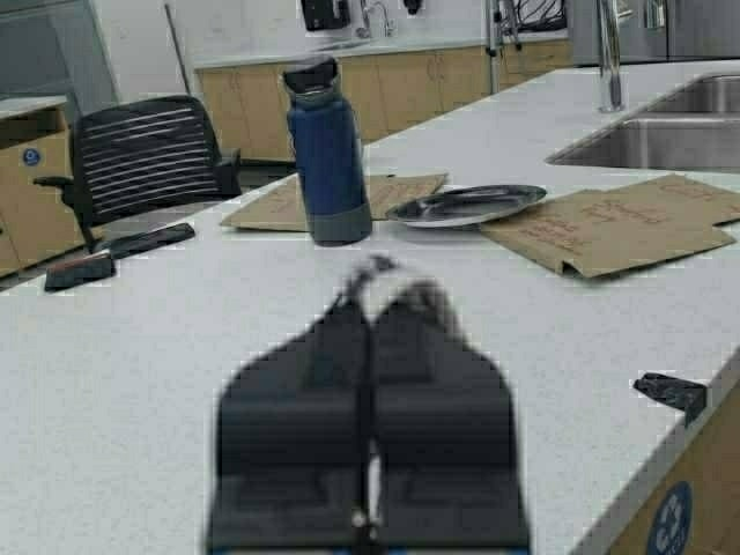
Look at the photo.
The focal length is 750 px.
The sink at x=648, y=139 is at a depth of 1.3 m.
From the camera's viewpoint, the farther of pixel x=325, y=163 and pixel x=534, y=42 is pixel x=534, y=42.
Between pixel x=496, y=253 and pixel x=182, y=412, the one that lies farther from the camera is pixel x=496, y=253.
